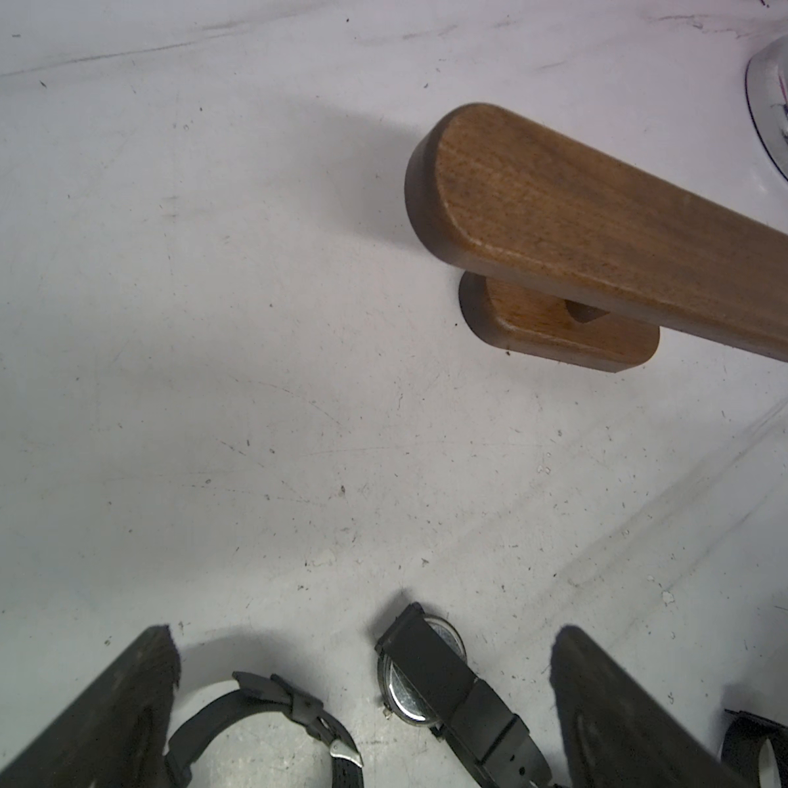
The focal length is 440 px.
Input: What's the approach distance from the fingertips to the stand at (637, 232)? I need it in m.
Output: Roughly 0.109 m.
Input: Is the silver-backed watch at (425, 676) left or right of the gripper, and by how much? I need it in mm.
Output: Right: 28 mm.
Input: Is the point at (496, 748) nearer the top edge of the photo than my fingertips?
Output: Nope.
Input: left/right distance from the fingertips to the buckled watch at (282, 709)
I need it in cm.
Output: Left: 2.5 cm.
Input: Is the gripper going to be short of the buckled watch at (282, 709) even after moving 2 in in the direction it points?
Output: Nope.
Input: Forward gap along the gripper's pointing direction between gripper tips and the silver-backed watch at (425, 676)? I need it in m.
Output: Roughly 0.047 m.
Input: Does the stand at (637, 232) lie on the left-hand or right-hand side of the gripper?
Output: Right.
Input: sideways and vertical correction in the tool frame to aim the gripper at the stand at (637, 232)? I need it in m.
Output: Right: 0.104 m, up: 0.065 m.
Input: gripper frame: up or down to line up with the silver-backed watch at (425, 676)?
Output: Down.
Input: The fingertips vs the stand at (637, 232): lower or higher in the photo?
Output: Lower.
